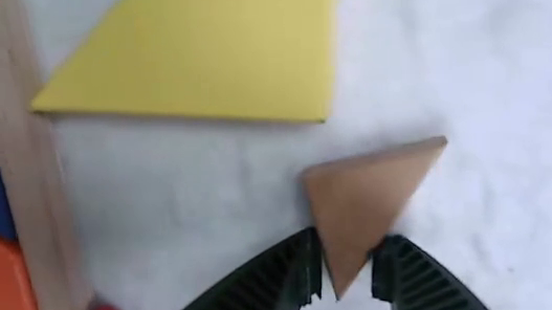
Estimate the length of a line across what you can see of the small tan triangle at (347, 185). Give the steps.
Actual span ≈ 2.2 cm
Opposite edges: (317, 164), (395, 219)
Span in the image = √((395 - 317)² + (219 - 164)²) = 95 px
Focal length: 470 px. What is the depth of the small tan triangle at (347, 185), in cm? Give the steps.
Distance = focal length · actual span / span in the image = 470 · 2.2 / 95 = 10.9 cm
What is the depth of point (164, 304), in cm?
13.0
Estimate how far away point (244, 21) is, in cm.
9.9
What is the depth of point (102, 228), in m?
0.123
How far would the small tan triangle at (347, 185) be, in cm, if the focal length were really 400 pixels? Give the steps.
Distance = focal length · actual span / span in the image = 400 · 2.2 / 95 = 9.3 cm
